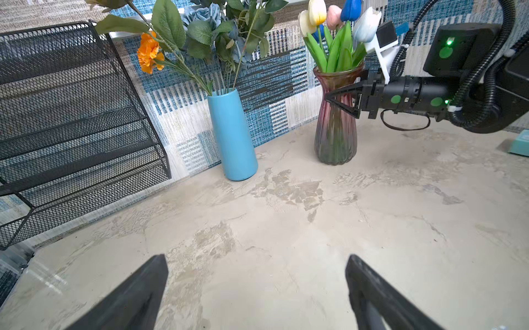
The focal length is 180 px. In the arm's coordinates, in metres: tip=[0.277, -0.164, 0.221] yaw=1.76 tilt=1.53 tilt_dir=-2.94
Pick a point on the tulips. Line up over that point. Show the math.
Tulips: pixel (334, 43)
Where the gripper would land: below the picture
Error right in the picture: about 0.180 m
Error up in the picture: about 0.362 m
Picture right, in the arm's axes = (cos(yaw), sin(yaw)) = (cos(1.76), sin(1.76)) = (-0.188, 0.982)
Picture up, in the arm's axes = (-sin(yaw), cos(yaw)) = (-0.982, -0.188)
Move = error right * picture right + error up * picture up = 0.180 * (-0.188, 0.982) + 0.362 * (-0.982, -0.188) = (-0.389, 0.109) m
New position = tip + move = (0.277, -0.164) + (-0.389, 0.109) = (-0.112, -0.055) m
Distance to move = sqrt((-0.389)^2 + 0.109^2) = 0.404 m
Lined up already (within 0.02 m)? 0.404 >= 0.02, so no
